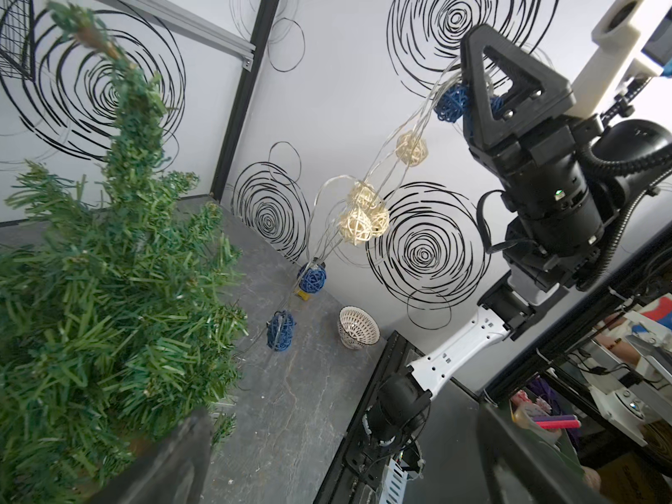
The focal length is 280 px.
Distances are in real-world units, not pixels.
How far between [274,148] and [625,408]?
1.576 m

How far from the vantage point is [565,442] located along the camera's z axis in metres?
0.695

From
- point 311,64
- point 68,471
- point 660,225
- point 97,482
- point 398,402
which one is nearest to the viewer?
point 68,471

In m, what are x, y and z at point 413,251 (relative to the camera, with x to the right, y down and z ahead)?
(0.210, 0.000, 0.753)

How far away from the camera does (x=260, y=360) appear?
0.561m

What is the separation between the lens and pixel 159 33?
598mm

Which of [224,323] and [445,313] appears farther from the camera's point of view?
[445,313]

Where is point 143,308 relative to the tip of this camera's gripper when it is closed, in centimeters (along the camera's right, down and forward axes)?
(-12.8, -1.7, 9.3)

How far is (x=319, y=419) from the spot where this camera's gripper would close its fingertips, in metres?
0.497

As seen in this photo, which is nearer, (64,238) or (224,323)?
(64,238)

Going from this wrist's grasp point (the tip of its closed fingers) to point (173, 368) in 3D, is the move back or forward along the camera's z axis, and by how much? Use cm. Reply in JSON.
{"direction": "forward", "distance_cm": 8.0}

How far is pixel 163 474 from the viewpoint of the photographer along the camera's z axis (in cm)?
7.0

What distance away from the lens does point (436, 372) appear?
479 millimetres

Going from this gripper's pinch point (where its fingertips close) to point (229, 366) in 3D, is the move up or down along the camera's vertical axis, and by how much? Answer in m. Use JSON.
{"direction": "down", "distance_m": 0.044}

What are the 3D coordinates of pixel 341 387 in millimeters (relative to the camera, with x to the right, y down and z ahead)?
(12, 272, 602)

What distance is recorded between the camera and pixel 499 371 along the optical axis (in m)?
0.743

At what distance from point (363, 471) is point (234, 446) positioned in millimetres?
221

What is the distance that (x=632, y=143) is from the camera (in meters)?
0.240

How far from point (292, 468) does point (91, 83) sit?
2.466 feet

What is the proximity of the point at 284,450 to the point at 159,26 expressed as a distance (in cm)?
79.7

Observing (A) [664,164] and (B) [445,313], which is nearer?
(A) [664,164]

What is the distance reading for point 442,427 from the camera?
0.643 metres

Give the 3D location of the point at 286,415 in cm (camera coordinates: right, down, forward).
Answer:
(-8.7, 27.4, 50.4)

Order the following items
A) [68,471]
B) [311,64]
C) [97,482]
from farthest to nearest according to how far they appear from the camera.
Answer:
1. [311,64]
2. [97,482]
3. [68,471]

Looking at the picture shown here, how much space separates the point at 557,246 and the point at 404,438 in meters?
0.419

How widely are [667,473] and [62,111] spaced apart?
217.6cm

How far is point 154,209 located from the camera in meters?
0.182
